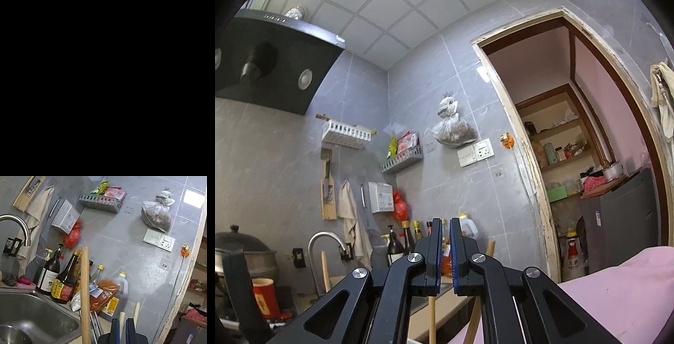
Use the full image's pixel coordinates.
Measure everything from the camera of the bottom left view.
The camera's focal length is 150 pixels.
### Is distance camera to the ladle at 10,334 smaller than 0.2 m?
nope

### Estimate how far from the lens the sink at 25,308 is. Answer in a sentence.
The estimated depth of the sink at 25,308 from the camera is 0.551 m.

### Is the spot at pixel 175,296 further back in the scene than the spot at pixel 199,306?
nope

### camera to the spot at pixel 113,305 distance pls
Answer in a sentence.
The depth of the spot at pixel 113,305 is 0.663 m.

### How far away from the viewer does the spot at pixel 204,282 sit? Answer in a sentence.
The spot at pixel 204,282 has a depth from the camera of 1.777 m.

